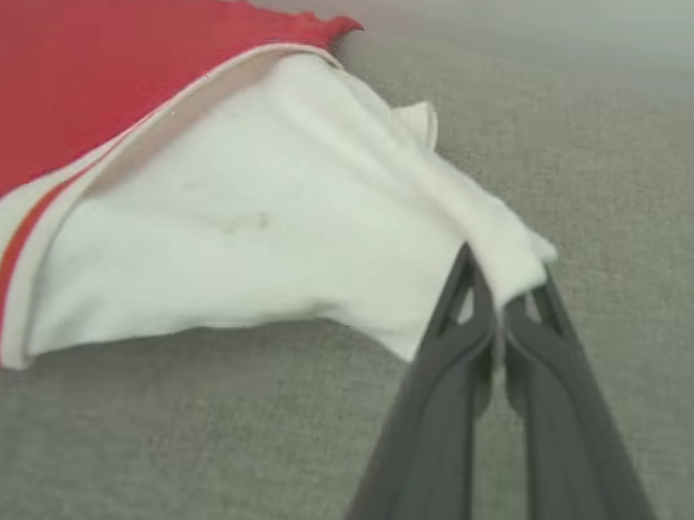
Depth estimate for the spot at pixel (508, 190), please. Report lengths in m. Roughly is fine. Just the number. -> 0.22
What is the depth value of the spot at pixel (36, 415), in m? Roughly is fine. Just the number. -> 0.18
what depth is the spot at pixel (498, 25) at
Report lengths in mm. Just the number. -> 394
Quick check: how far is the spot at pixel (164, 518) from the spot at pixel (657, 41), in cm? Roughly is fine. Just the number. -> 42
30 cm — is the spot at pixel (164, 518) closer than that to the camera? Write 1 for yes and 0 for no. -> 1
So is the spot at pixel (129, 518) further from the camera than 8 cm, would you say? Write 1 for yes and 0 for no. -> 1
